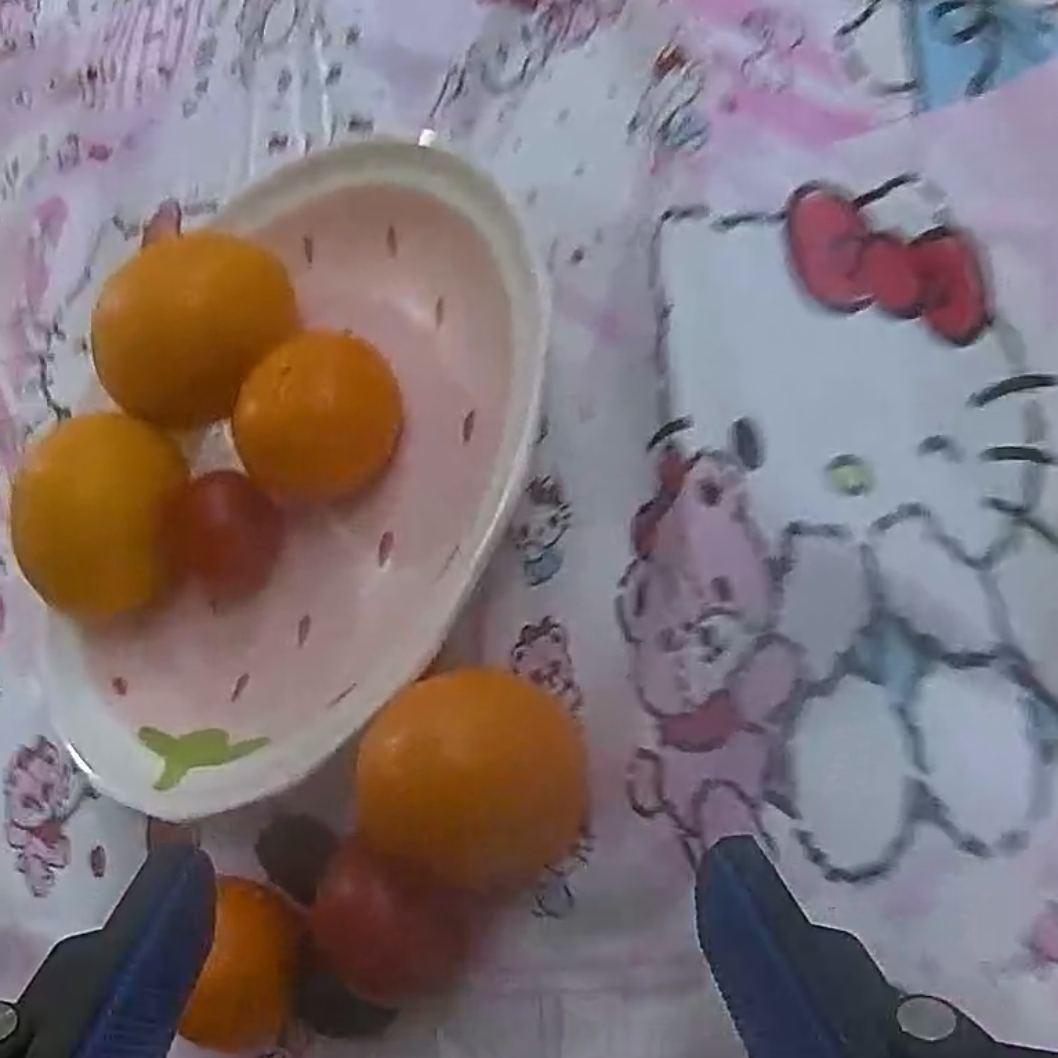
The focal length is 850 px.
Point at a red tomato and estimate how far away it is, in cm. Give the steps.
Location: (224, 528)
Edge pixels: (181, 493), (271, 573)
Apparent span = sqrt((271 - 181)^2 + (573 - 493)^2) = 120 px
Actual span ≈ 3.3 cm
Distance from the camera = focal length * actual span / apparent span = 850 * 3.3 / 120 = 23.4 cm
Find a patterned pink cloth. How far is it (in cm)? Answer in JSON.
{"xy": [1037, 159], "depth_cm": 12.2}
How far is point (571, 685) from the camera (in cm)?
16.9
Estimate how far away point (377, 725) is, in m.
0.158
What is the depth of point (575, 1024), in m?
0.152
